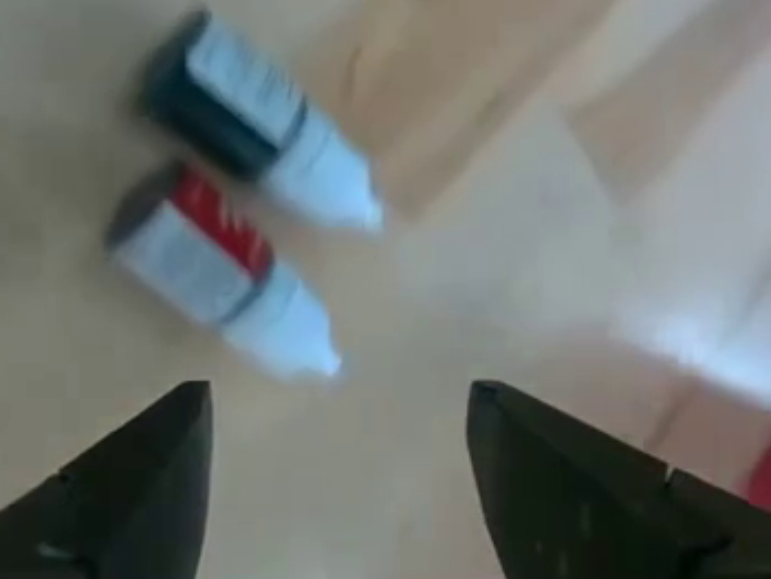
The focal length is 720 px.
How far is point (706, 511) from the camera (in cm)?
6.6
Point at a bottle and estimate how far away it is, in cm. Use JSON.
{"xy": [219, 95], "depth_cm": 11.2}
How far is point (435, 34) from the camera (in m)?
0.147
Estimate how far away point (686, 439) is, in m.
0.202
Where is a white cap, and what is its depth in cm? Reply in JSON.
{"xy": [278, 331], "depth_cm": 12.4}
